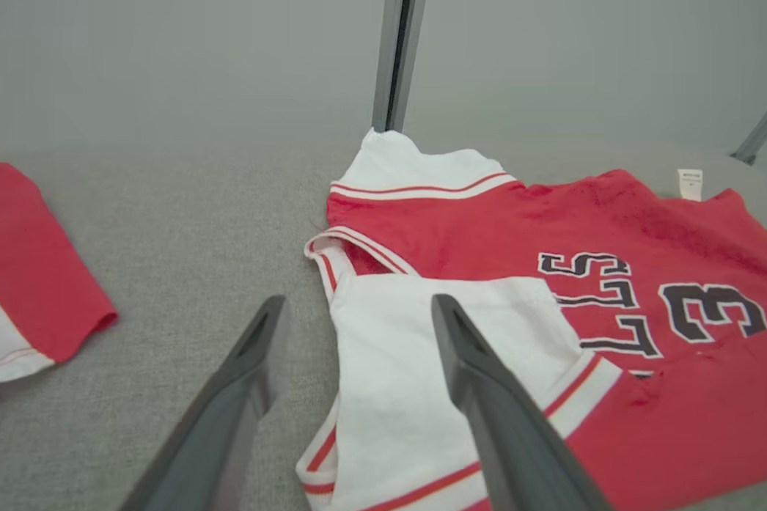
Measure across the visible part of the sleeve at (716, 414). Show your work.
Physical size ≈ 6.6 cm
Edges: (697, 356), (741, 486)
Size in pixels = sqrt((741 - 697)^2 + (486 - 356)^2) = 137 px
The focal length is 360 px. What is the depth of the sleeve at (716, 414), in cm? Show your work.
Depth = focal length * physical size / size in pixels = 360 * 6.6 / 137 = 17.3 cm
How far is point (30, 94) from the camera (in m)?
0.55
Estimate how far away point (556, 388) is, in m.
0.16
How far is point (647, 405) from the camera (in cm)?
17.0
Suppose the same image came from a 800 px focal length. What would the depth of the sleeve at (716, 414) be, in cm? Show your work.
Depth = focal length * physical size / size in pixels = 800 * 6.6 / 137 = 38.5 cm
